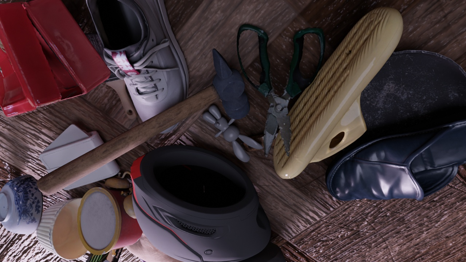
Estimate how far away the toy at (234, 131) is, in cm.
55.7
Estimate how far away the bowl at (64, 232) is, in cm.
65.2
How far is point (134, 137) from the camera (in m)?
0.455
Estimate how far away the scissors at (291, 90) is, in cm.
46.6
